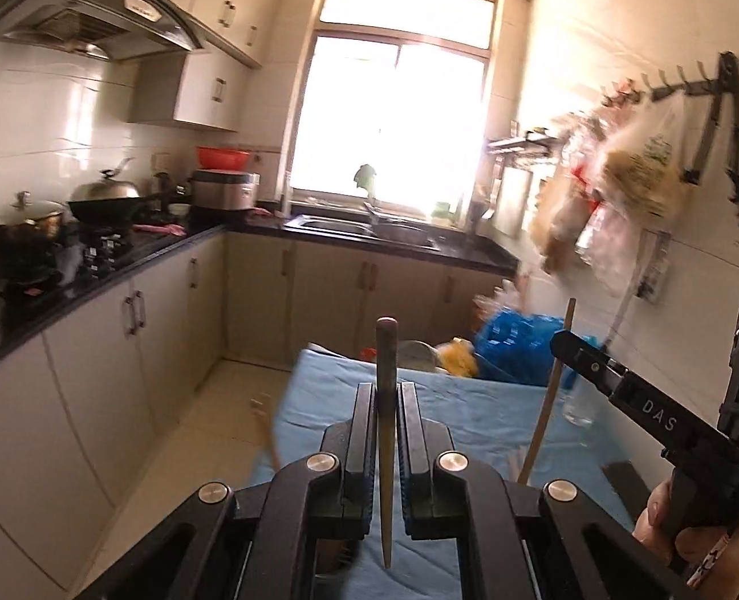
Question: What's the camera depth reading for the spot at (173, 359)? I need it in m. Use a full sentence.
Answer: The z-distance from the camera to the spot at (173, 359) is 1.26 m.

Question: Please tell me the depth of the spot at (440, 239) as seen from the camera. I need it in m. Use a full sentence.
Answer: Seen from the camera, the spot at (440, 239) lies at a depth of 1.97 m.

Question: Tell me how far into the scene the spot at (291, 141) sits, measured from the camera. I need it in m. Use a full sentence.
Answer: From where the picture was taken, the spot at (291, 141) is about 2.02 m away.

Question: whats closer to the camera the spot at (421, 4) or the spot at (366, 566)
Use a full sentence.
Answer: Weighing the spot at (421, 4) against the spot at (366, 566) for camera distance, the nearer is the spot at (366, 566).

Question: Let me check the distance from the spot at (173, 359) to the spot at (291, 141). I need it in m. Use a full sentence.
Answer: The Euclidean distance from the spot at (173, 359) to the spot at (291, 141) measures 1.49 m.

Question: Tell me if the spot at (631, 163) is nearer to the camera than 0.4 m.
Answer: No.

